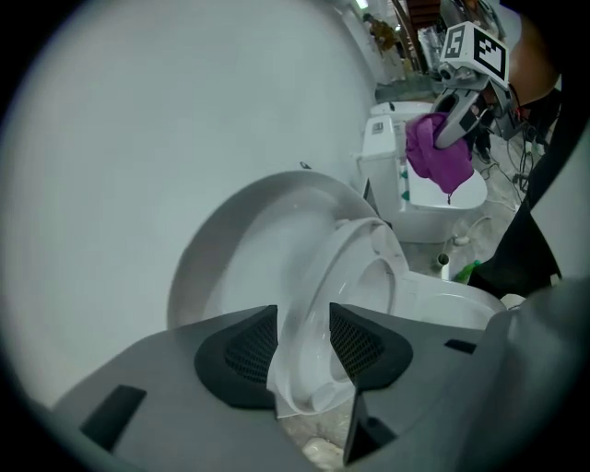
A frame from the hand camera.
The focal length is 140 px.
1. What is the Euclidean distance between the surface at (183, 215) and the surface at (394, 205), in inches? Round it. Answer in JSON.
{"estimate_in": 32}
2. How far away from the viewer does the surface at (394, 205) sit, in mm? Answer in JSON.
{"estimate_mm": 592}
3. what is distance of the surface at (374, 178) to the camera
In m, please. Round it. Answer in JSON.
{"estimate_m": 0.52}
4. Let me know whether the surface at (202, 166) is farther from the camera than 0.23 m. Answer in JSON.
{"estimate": true}
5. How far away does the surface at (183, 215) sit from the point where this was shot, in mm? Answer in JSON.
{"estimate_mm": 302}
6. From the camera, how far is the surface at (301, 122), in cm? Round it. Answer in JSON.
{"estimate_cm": 56}
